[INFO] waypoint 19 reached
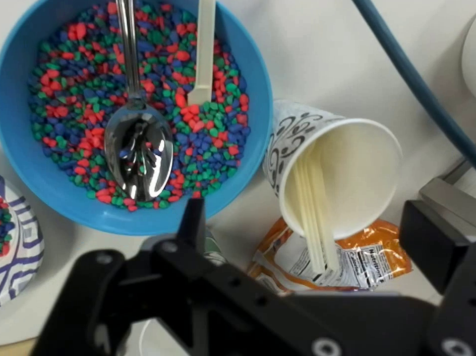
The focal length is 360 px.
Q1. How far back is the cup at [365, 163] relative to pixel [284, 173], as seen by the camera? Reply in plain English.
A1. 2 inches, approximately.

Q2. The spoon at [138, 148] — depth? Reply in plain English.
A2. Looks like 10 inches.

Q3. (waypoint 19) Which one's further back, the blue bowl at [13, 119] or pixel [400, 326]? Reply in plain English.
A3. I think the blue bowl at [13, 119].

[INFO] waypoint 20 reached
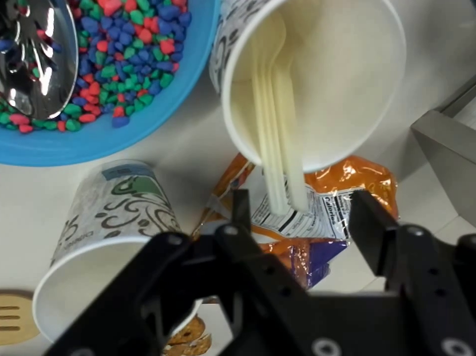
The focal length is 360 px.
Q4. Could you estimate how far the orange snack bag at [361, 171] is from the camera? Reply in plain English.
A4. About 11 inches from the camera.

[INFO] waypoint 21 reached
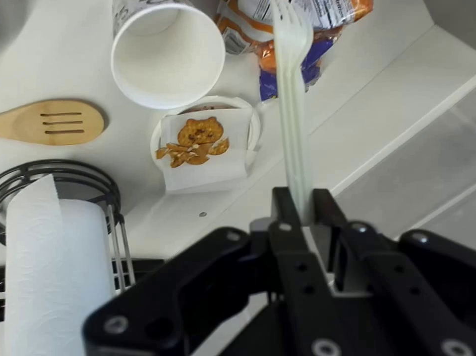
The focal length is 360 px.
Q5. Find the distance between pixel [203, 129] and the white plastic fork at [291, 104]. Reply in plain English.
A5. Around 12 inches.

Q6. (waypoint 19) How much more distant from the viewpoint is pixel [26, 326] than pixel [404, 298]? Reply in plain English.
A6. Close to 10 inches.

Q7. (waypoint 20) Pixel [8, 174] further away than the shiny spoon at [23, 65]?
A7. Yes

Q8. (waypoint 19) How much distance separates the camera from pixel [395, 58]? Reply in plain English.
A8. It's about 8 inches away.

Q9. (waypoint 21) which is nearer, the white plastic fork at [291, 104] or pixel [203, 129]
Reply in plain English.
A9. The white plastic fork at [291, 104] is closer.

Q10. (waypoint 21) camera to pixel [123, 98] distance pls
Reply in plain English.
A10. 16 inches from the camera.

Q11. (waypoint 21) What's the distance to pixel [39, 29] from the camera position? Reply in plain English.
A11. I'd estimate 13 inches.

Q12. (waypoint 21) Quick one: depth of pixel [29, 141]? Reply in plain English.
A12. 16 inches, roughly.

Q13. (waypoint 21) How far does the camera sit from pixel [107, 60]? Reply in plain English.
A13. Close to 15 inches.

